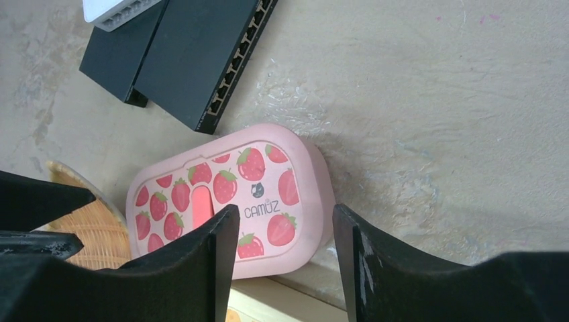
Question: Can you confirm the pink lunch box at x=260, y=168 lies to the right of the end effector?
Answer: No

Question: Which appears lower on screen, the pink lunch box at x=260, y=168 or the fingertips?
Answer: The fingertips

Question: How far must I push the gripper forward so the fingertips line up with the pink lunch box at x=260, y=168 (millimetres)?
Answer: 53 millimeters

